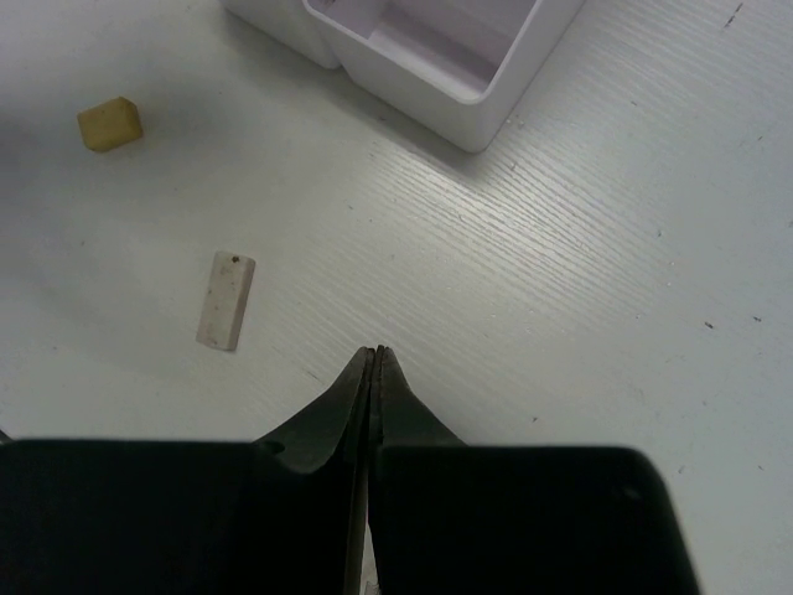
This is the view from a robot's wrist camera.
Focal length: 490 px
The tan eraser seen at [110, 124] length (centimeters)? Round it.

Around 4 cm long.

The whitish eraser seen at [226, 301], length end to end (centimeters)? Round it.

It comes to about 5 cm.

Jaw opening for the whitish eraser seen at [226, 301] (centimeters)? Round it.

2 cm wide.

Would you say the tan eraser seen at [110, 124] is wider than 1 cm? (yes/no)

Yes

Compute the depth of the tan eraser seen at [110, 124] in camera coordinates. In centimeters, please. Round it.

The tan eraser seen at [110, 124] sits about 29 cm away.

